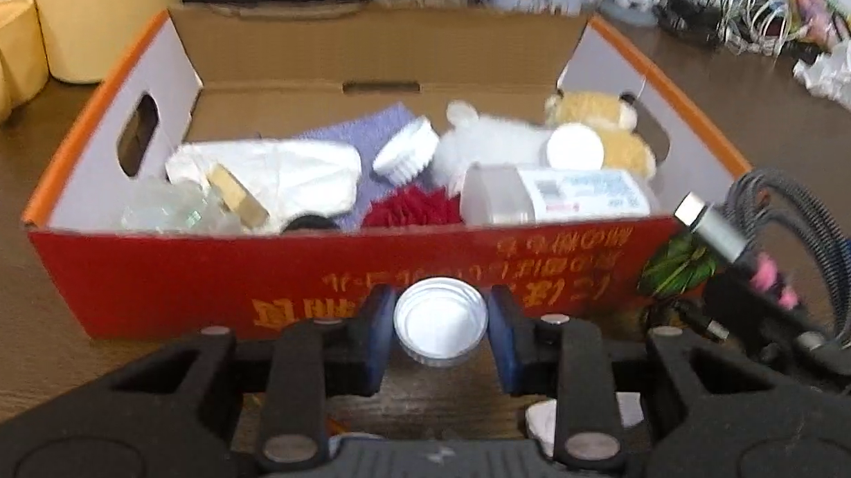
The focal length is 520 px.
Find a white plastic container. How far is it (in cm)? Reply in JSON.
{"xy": [498, 196], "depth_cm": 20.2}
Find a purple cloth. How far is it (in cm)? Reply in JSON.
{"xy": [371, 131], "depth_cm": 33.8}
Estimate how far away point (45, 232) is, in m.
0.15
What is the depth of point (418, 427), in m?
0.19
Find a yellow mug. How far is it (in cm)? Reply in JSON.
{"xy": [10, 56], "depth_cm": 30.0}
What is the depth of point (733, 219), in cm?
16.8
